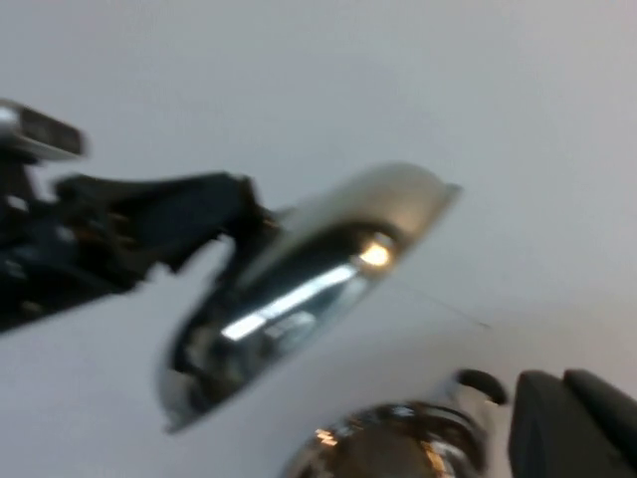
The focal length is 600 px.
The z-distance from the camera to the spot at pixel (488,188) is 58.1 cm.
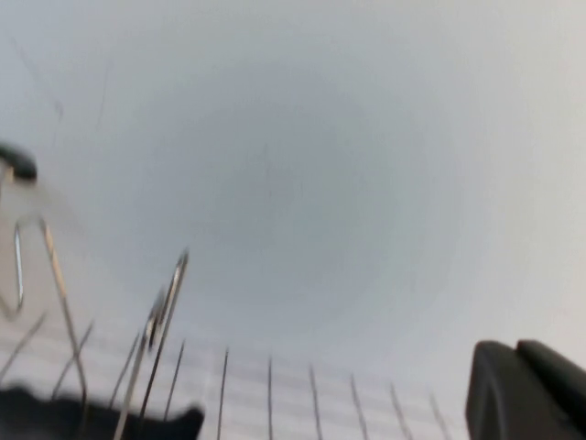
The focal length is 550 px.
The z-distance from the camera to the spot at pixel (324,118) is 55.3 cm.
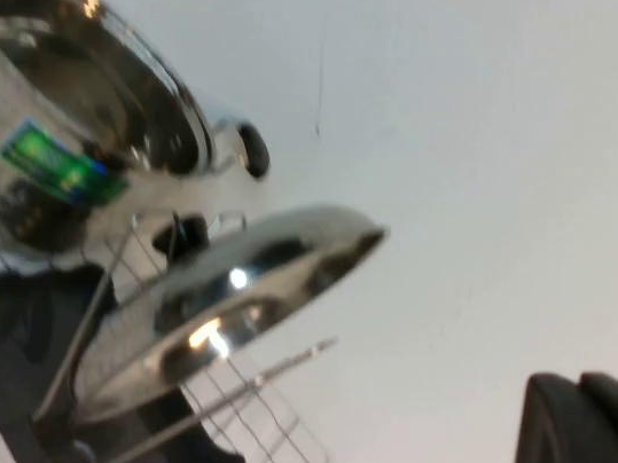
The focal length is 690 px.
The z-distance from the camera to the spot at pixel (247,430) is 58.6 cm.
